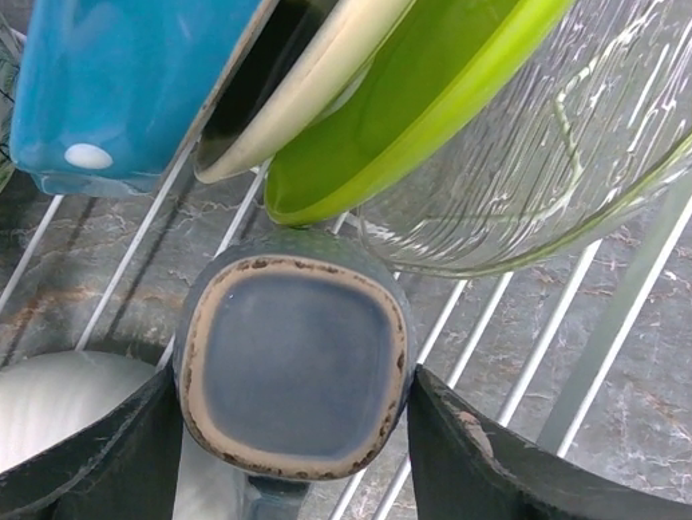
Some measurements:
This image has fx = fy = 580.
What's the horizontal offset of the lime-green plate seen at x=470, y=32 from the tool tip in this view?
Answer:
Right 3.3 centimetres.
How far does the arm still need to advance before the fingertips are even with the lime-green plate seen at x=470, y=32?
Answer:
2.6 centimetres.
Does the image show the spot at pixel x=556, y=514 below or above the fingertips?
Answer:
Below.
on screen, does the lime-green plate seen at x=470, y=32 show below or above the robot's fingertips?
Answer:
Above.
